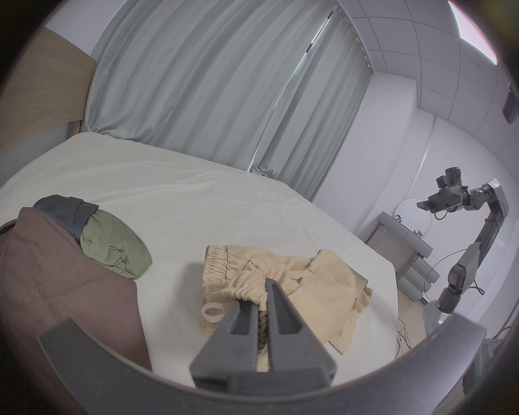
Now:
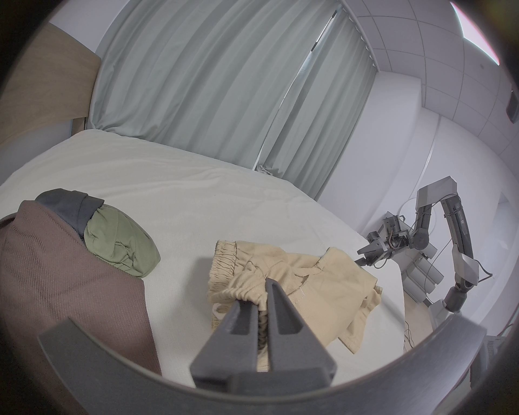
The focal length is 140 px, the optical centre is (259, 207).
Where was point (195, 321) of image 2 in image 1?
[184, 321]
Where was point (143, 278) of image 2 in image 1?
[135, 280]
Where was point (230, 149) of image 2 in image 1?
[225, 151]
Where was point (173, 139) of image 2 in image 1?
[167, 141]
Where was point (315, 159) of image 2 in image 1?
[310, 160]
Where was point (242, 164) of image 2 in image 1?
[237, 166]
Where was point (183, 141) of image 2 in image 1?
[177, 143]
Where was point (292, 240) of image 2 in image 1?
[284, 242]
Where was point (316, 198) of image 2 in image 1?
[311, 199]
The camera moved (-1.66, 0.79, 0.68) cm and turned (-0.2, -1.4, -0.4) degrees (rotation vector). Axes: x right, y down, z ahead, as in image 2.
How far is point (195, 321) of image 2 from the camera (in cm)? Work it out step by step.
In image 1: (184, 321)
Lens distortion: too large to triangulate
Estimated depth ≈ 13.8 cm
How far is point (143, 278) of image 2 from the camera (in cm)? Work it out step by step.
In image 1: (135, 280)
Lens distortion: too large to triangulate
Estimated depth ≈ 15.2 cm
